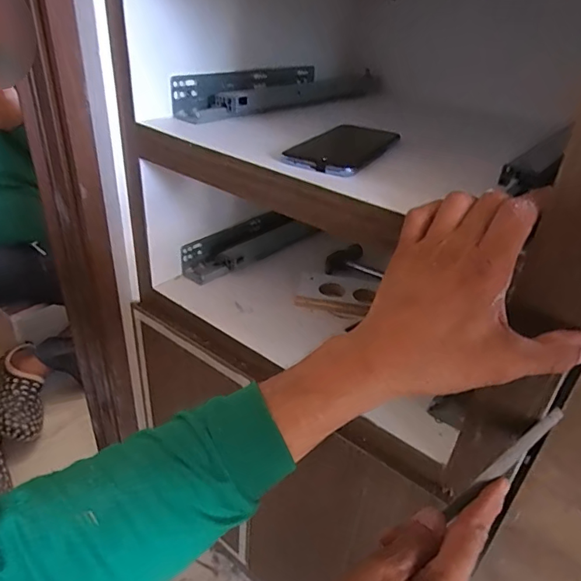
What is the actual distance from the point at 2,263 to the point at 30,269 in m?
0.054

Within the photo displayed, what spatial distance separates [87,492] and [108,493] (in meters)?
0.013

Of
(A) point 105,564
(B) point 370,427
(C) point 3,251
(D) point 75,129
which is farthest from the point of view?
(C) point 3,251

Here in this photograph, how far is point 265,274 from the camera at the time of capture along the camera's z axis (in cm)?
66.0

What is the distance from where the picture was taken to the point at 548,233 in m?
0.294

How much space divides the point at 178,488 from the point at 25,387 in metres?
0.905

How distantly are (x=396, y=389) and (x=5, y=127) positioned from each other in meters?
0.928

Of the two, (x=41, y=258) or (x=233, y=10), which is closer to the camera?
(x=233, y=10)

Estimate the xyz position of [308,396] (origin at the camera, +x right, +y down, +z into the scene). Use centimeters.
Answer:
(1.1, 6.5, 28.3)

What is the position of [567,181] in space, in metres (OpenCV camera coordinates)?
(0.164, -0.064, 0.275)

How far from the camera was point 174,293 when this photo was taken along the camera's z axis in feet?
2.048

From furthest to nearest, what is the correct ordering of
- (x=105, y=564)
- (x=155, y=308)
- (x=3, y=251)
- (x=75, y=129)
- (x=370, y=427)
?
(x=3, y=251) → (x=155, y=308) → (x=75, y=129) → (x=370, y=427) → (x=105, y=564)

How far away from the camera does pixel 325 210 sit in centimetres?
39.2

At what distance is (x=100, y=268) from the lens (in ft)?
2.114

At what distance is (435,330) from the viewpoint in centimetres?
28.9

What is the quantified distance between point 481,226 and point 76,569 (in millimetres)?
312

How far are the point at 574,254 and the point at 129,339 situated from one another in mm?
551

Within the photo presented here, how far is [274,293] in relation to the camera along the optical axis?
0.626 m

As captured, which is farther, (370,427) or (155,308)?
(155,308)

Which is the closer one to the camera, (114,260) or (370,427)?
(370,427)

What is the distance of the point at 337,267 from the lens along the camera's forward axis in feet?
2.233

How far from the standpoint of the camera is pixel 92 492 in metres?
0.268

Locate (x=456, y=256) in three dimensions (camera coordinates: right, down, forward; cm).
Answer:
(10.7, -2.2, 30.1)
